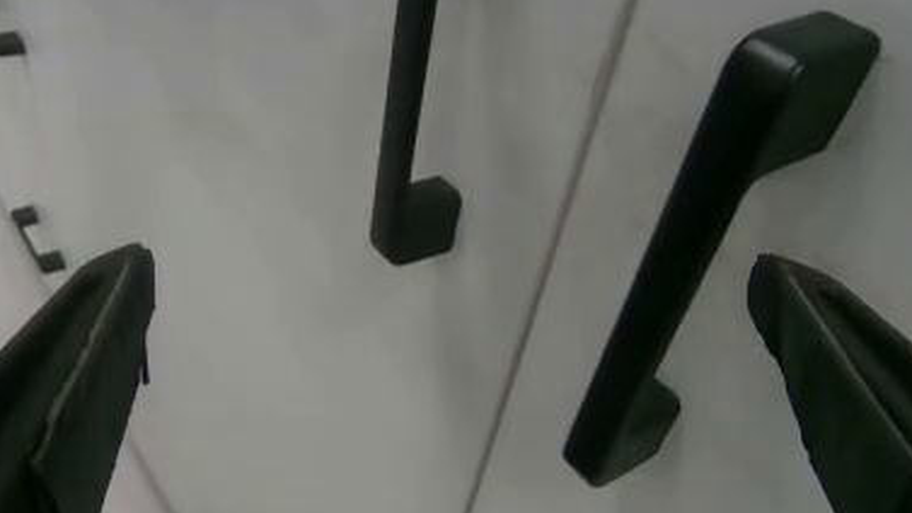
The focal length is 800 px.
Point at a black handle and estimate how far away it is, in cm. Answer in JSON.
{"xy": [792, 76], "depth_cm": 11.9}
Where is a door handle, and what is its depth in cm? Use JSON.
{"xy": [6, 44], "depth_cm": 61.9}
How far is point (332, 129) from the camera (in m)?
0.269
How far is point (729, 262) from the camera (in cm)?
15.8
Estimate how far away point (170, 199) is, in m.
0.428
